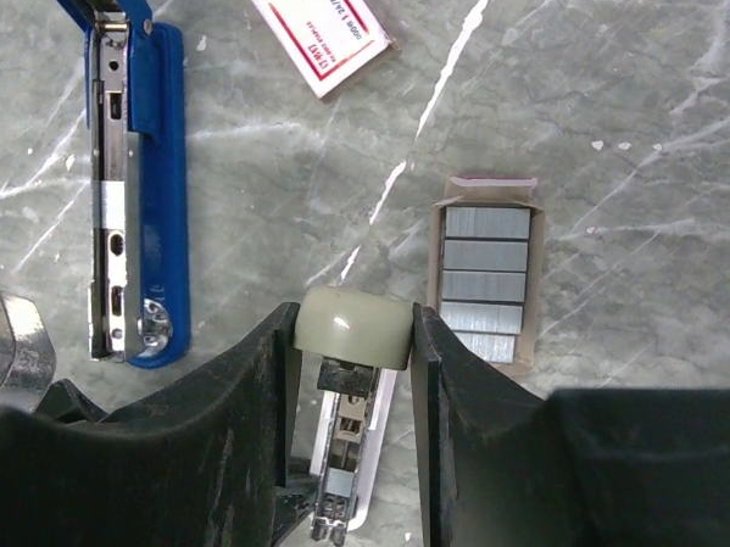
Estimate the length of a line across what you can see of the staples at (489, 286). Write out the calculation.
Actual size ≈ 3.4 cm
Edge pixels: (443, 285), (524, 288)
Size in the image = √((524 - 443)² + (288 - 285)²) = 81 px
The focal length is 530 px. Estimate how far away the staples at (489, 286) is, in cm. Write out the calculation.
Depth = focal length · actual size / size in the image = 530 · 3.4 / 81 = 22.2 cm
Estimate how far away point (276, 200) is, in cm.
23.4
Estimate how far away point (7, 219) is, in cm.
24.8
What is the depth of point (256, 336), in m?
0.116
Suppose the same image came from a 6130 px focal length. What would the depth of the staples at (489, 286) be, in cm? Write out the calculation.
Depth = focal length · actual size / size in the image = 6130 · 3.4 / 81 = 257.3 cm
